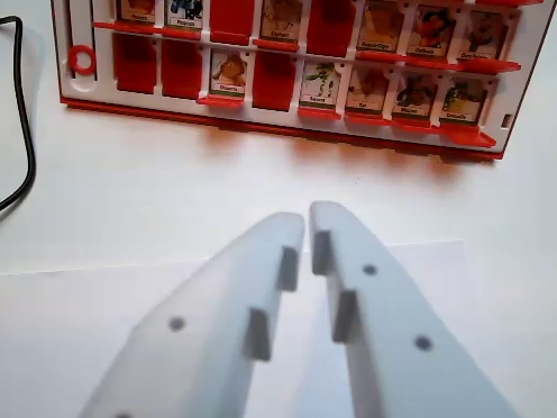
Q1. Can you tell me whether the point at <211, 344> or the red board at <72, 20> is closer to the camera?
A) the point at <211, 344> B) the red board at <72, 20>
A1. A

Q2. How far is the point at <481, 328> from me, looking through this camera?
A) 23.6 cm B) 11.3 cm
A2. A

Q3. I'm wondering how far the red board at <72, 20> is from the point at <27, 299>.
A) 51.1 cm B) 30.0 cm C) 17.6 cm D) 87.0 cm
A3. C

Q4. Could you check which is nearer to the camera, the point at <64, 141> or the point at <81, 365>?
A) the point at <64, 141> B) the point at <81, 365>
A4. B

Q5. please estimate depth for the point at <217, 135>
A) 18.3 cm B) 27.3 cm C) 40.5 cm
A5. B

Q6. is the point at <71, 160> closer than 57 cm to the camera
A) No B) Yes
A6. B

